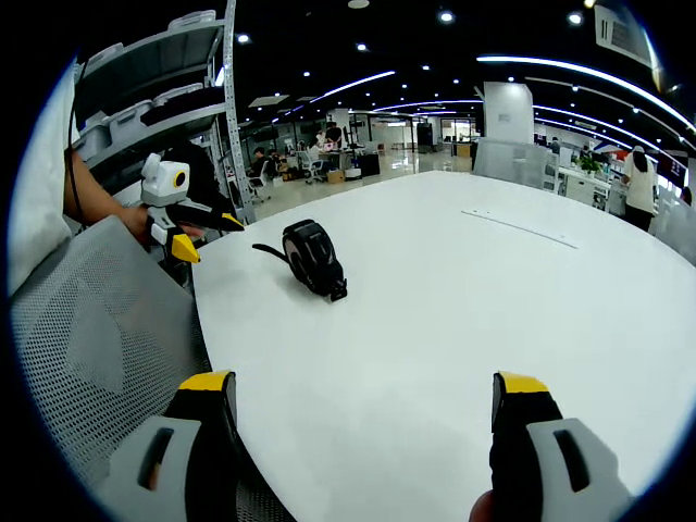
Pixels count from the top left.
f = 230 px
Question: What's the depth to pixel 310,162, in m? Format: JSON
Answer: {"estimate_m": 4.588}

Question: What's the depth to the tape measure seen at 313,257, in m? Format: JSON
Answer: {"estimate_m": 0.276}

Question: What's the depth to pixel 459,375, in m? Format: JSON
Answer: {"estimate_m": 0.175}

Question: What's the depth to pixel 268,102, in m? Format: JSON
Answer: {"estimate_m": 4.285}

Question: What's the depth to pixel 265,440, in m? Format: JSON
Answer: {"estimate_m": 0.136}

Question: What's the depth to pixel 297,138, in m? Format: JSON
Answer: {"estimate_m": 5.236}

